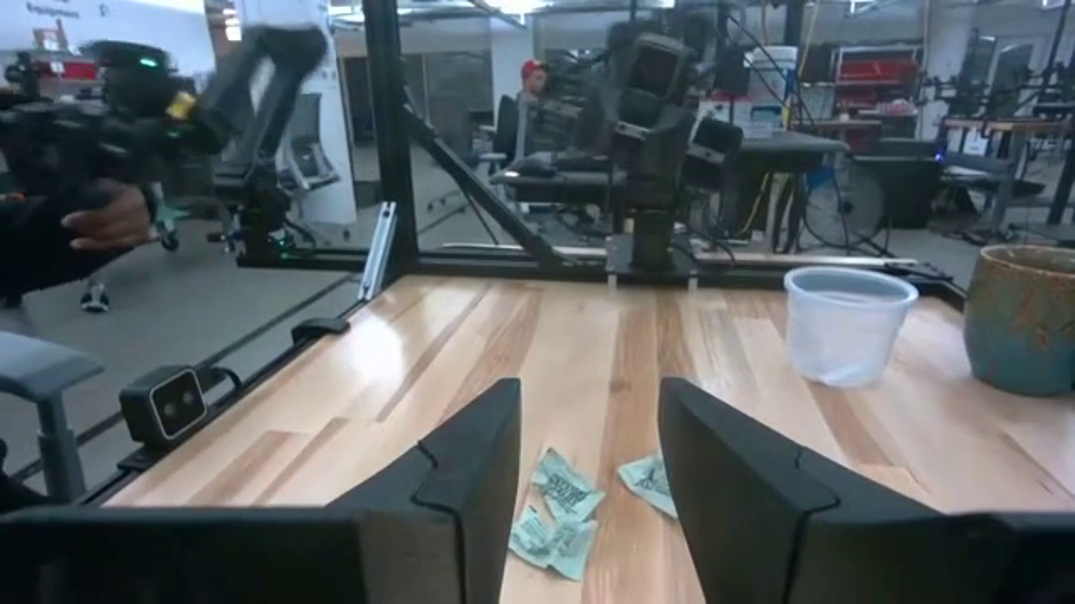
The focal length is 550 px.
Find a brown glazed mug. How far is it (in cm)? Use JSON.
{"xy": [1020, 296], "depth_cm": 44.0}
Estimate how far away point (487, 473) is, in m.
0.071
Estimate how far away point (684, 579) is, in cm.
29.7
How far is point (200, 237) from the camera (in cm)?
451.6
